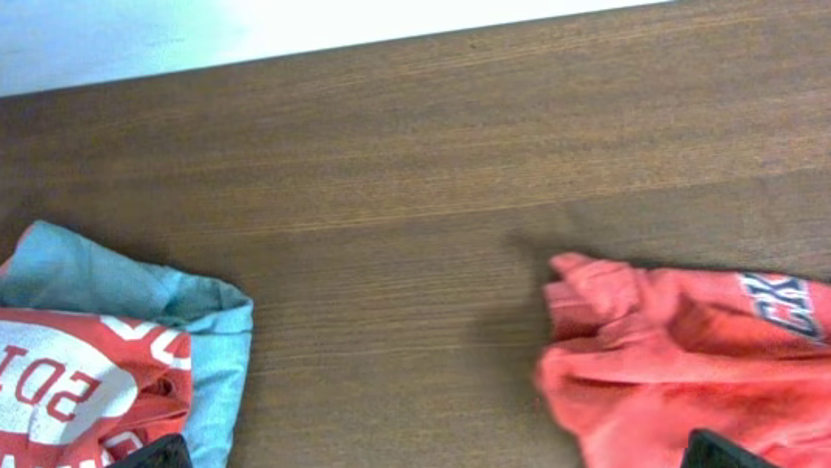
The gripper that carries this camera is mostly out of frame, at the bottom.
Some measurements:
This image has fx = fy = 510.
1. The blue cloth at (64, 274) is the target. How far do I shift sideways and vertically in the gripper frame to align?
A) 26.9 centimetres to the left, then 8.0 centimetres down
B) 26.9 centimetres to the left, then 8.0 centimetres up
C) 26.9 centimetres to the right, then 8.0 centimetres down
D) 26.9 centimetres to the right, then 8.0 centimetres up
A
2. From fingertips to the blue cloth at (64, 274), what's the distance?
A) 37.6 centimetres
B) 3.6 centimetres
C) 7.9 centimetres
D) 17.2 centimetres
A
